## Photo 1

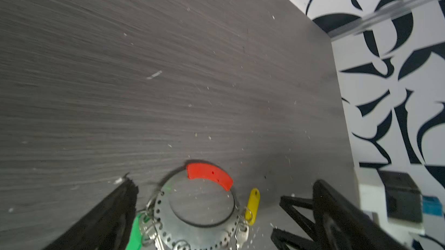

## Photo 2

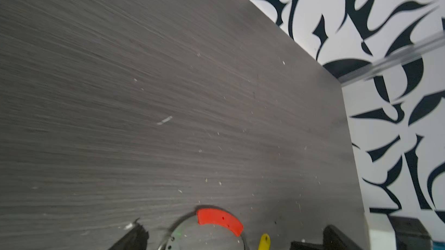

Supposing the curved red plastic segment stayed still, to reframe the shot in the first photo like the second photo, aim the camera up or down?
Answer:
up
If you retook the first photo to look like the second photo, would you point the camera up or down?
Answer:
up
